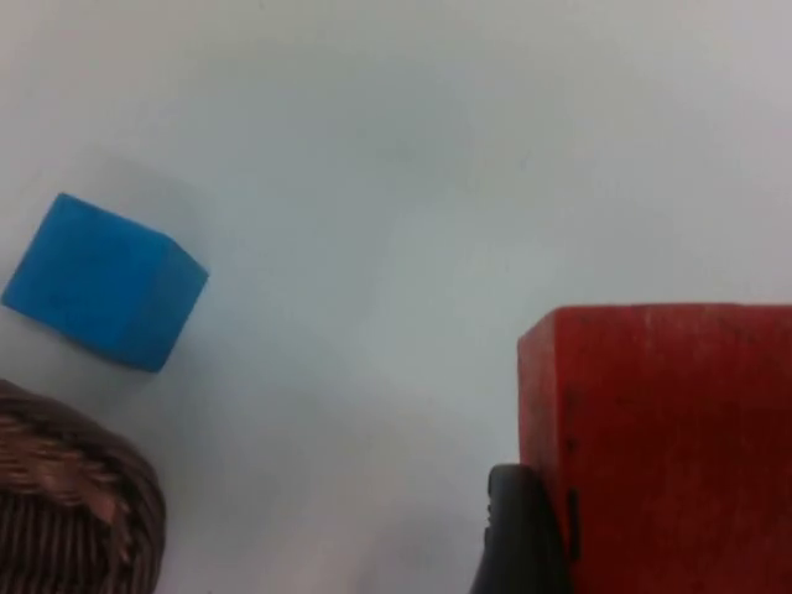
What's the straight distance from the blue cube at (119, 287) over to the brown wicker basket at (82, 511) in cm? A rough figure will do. 9
